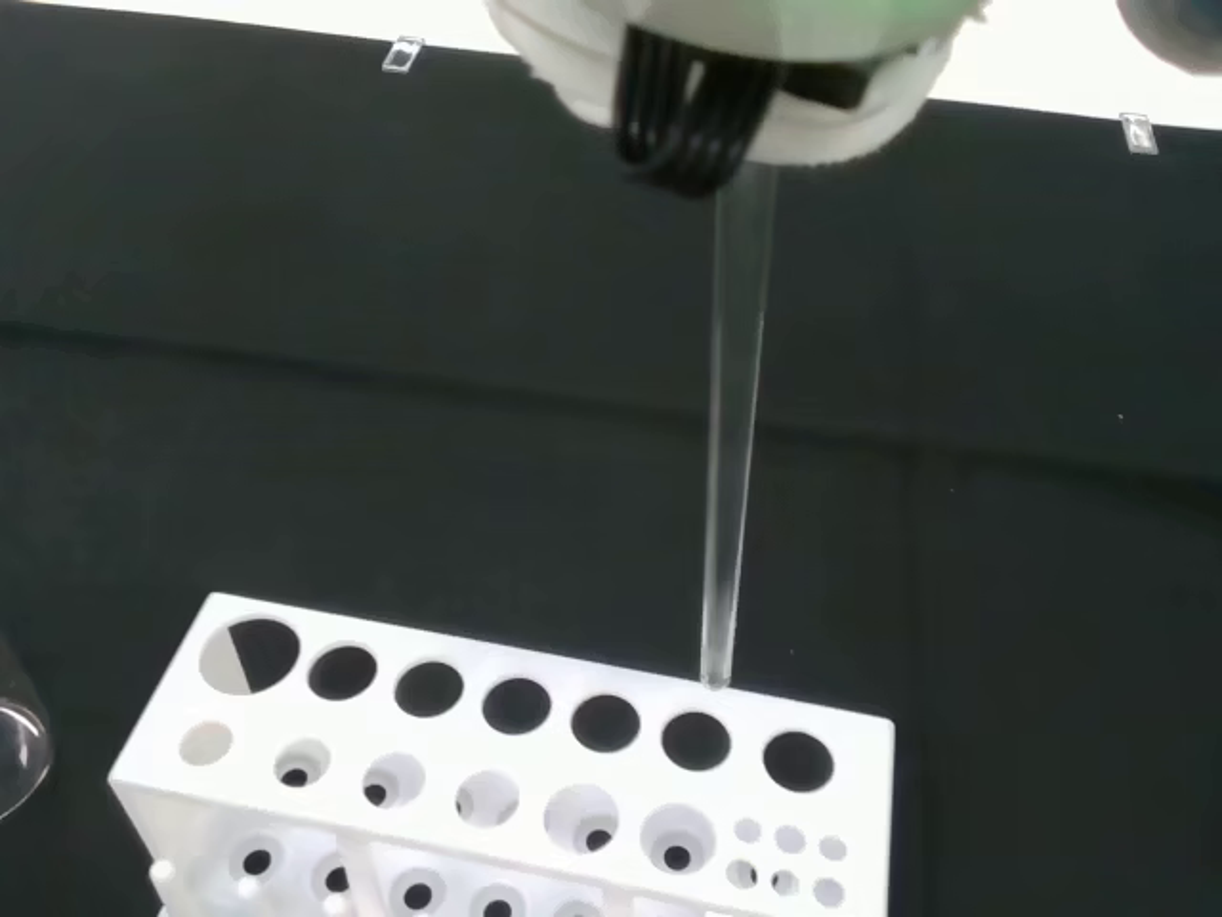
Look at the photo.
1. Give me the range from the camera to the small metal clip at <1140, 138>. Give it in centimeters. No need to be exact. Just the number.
77
